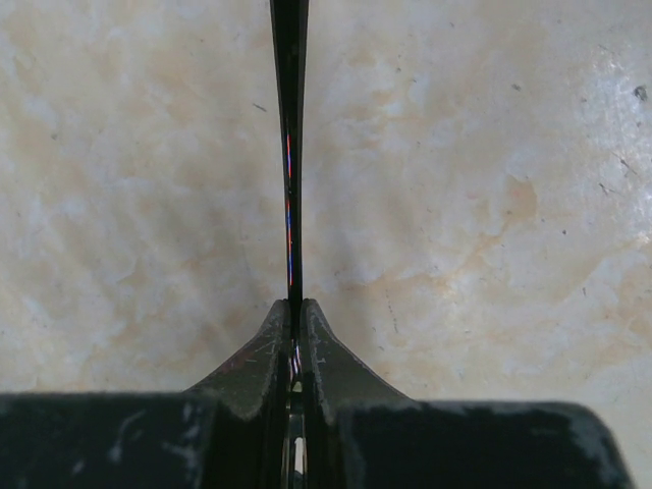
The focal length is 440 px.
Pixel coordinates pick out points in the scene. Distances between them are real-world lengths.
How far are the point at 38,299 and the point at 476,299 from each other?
27.9 cm

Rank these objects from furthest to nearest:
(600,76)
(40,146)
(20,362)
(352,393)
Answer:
(20,362), (40,146), (600,76), (352,393)

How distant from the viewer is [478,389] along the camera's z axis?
227 mm

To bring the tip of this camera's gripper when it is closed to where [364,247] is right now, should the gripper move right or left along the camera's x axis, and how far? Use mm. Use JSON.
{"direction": "right", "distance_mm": 28}

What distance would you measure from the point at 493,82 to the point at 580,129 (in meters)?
0.04

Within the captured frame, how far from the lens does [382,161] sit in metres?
0.20

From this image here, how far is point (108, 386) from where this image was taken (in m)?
0.30

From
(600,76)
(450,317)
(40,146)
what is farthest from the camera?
(40,146)

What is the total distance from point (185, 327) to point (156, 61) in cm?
15.0

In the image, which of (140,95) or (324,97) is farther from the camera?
(140,95)

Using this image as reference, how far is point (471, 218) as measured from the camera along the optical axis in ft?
0.66

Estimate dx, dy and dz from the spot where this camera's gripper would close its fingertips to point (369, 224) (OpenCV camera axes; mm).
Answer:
(30, -31, 66)

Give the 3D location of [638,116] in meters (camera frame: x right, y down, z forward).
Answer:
(0.121, -0.050, 0.173)

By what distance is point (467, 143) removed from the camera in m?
0.19

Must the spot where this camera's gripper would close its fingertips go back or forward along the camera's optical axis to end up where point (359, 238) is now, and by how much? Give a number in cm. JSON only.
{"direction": "forward", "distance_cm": 7.0}

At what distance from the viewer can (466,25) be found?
0.18m

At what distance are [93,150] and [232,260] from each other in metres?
0.10

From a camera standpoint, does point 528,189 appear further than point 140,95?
No

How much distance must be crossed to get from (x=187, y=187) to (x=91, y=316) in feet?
0.40

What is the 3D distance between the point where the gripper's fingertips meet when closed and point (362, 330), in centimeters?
9.3

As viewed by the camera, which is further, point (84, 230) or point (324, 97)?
point (84, 230)

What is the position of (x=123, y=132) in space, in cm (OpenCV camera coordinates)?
(-10.9, -6.0, 23.4)

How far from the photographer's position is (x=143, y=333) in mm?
275

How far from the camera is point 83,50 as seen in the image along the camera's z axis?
8.84 inches

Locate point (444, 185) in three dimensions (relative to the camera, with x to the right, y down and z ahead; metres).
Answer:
(0.053, -0.026, 0.200)

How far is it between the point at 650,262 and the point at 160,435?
0.22 meters

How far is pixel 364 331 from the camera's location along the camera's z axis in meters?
0.23
